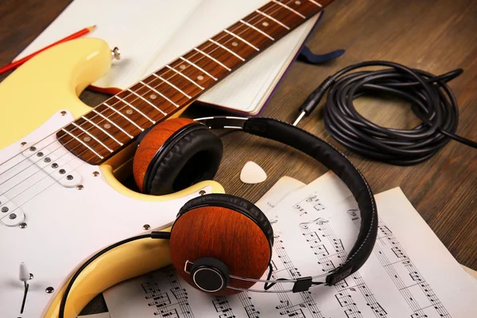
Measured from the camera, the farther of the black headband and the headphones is the black headband.
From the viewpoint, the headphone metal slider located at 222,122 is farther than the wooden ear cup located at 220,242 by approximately 19 centimetres.
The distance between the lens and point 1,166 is 75 centimetres.
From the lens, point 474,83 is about 94 centimetres away.
